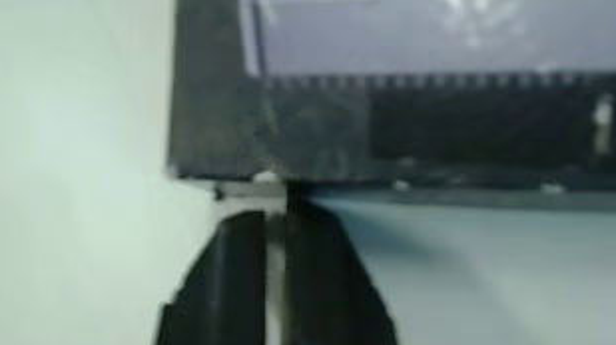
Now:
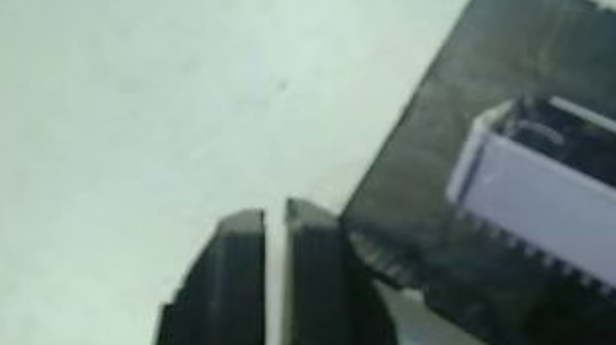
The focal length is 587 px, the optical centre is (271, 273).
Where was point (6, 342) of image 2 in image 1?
out of view
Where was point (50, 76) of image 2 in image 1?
out of view
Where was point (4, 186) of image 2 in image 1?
out of view
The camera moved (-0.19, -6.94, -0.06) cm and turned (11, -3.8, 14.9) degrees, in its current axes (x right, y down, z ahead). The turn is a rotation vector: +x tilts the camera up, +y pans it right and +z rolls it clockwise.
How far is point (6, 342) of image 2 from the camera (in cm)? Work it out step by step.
Match in image 1: out of view, so can't triangulate
Depth ≈ 16.3 cm
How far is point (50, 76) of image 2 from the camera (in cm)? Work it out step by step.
Match in image 1: out of view, so can't triangulate
Depth ≈ 16.4 cm
